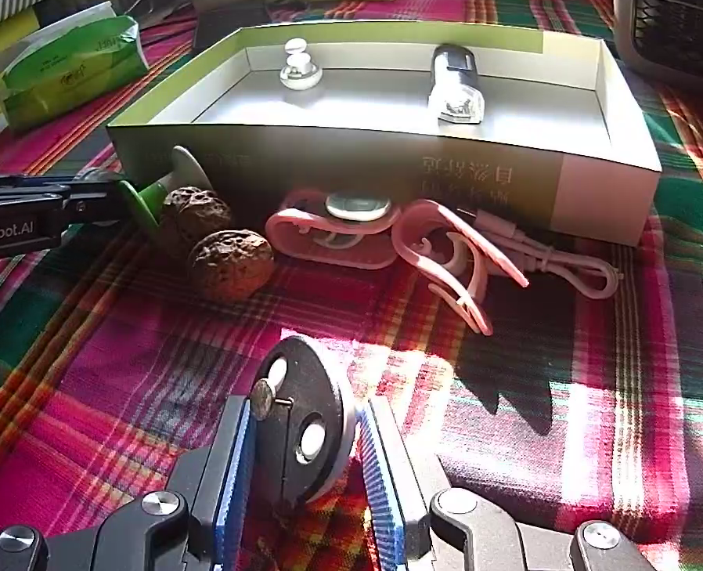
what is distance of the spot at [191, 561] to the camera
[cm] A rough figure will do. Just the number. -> 7
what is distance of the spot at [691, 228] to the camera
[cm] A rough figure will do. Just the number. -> 17
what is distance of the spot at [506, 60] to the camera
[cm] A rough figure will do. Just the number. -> 26
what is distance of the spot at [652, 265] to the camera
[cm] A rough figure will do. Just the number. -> 16
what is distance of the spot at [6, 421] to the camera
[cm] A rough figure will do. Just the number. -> 14
